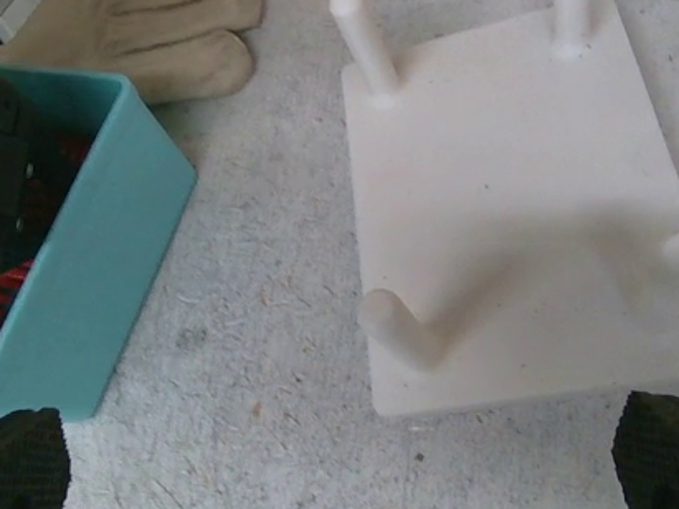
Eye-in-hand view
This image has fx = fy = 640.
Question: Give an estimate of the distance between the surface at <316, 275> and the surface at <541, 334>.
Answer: 9.7 cm

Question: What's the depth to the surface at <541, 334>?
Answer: 22.6 cm

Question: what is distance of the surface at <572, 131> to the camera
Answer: 25.0 cm

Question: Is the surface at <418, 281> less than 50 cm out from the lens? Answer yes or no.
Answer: yes

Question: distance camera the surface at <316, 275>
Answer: 27.7 cm

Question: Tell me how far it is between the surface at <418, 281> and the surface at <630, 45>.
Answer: 12.9 cm

